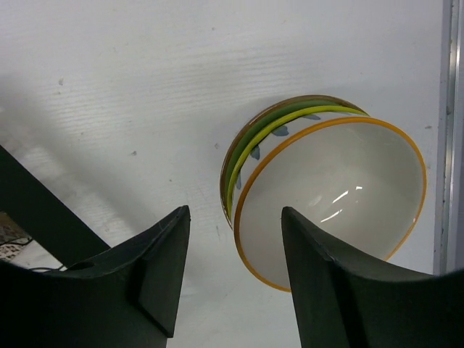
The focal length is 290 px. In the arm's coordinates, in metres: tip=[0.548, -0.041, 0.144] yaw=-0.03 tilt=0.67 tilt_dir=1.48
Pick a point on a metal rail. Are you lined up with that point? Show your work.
Metal rail: at (451, 138)
Where the gripper would land if lowered straight down: (233, 200)
Gap right in the image ≈ 0.215 m
Gap up in the image ≈ 0.030 m
Image right, in the arm's axes = (cos(yaw), sin(yaw)) = (cos(-0.03), sin(-0.03)) = (1.000, -0.030)
Image up, in the arm's axes = (-sin(yaw), cos(yaw)) = (0.030, 1.000)
Move = gap right × image right + gap up × image up = 0.215 × (1.000, -0.030) + 0.030 × (0.030, 1.000) = (0.216, 0.024) m
Target = tip + move = (0.548, -0.041) + (0.216, 0.024) = (0.764, -0.017) m
Length of the move = √(0.216² + 0.024²) = 0.217 m
Lined up (within 0.02 m)? 0.217 ≥ 0.02, so no
